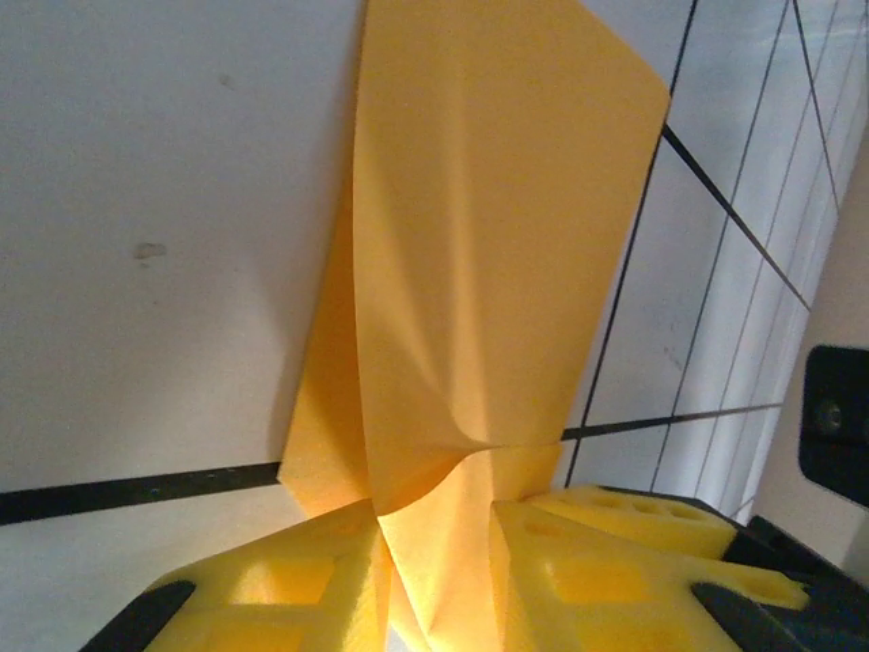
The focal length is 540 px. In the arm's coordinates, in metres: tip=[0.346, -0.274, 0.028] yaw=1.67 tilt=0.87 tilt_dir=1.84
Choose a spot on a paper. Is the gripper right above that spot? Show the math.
Paper: at (475, 245)
Going straight down, the gripper lands at: (375, 488)
Error right in the image ≈ 0.029 m
Error up in the image ≈ 0.043 m
Image right, in the arm's axes = (cos(yaw), sin(yaw)) = (cos(1.67), sin(1.67)) = (-0.099, 0.995)
Image up, in the arm's axes = (-sin(yaw), cos(yaw)) = (-0.995, -0.099)
Move = error right × image right + error up × image up = 0.029 × (-0.099, 0.995) + 0.043 × (-0.995, -0.099) = (-0.046, 0.025) m
Target = tip + move = (0.346, -0.274) + (-0.046, 0.025) = (0.300, -0.249) m
Length of the move = √((-0.046)² + 0.025²) = 0.052 m
Lined up (within 0.02 m)? 0.052 ≥ 0.02, so no
